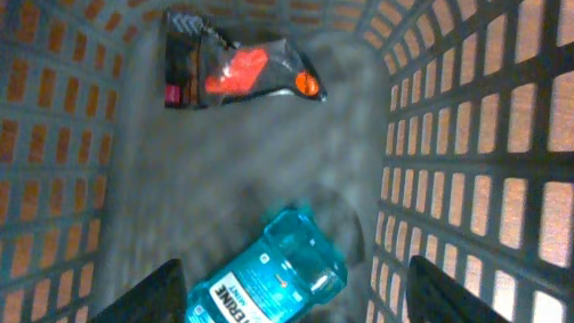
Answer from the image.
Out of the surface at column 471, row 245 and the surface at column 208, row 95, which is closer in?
the surface at column 471, row 245
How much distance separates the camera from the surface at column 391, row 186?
about 288 millimetres
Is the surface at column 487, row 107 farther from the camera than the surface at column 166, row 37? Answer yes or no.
no
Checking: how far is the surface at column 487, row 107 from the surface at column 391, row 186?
about 133 millimetres
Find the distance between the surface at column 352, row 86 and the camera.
about 321 millimetres
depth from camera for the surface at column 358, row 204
about 321 millimetres
